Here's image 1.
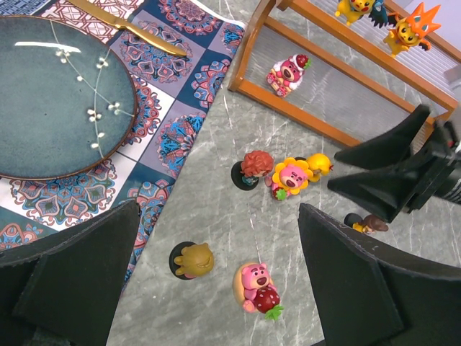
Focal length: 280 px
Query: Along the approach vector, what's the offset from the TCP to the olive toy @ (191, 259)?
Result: Approximately 45mm.
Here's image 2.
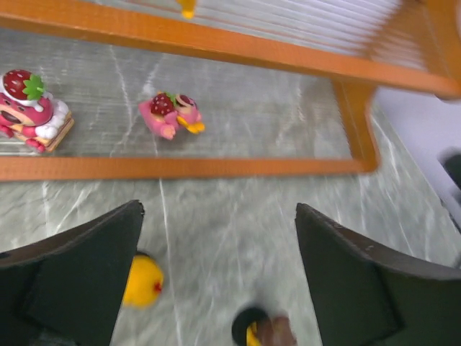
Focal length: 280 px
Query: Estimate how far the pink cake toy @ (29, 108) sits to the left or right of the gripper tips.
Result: 143mm to the left or so.
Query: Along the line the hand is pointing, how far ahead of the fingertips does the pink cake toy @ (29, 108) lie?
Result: I'd say 85mm.
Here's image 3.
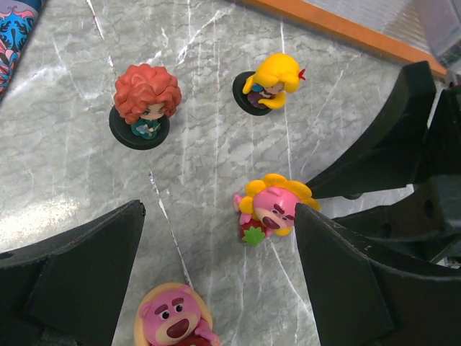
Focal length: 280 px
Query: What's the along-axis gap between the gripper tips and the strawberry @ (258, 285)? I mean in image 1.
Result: 36mm in the pointing direction.
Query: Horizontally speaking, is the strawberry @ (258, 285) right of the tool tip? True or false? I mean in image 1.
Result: true
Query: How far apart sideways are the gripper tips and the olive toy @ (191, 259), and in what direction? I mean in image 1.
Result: Around 37mm to the left.
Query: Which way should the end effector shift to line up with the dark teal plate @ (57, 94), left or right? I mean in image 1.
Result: I'm going with left.
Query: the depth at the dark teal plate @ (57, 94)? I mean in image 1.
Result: I'd say 348mm.
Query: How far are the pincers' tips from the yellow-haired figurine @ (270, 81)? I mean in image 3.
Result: I'd put it at 127mm.
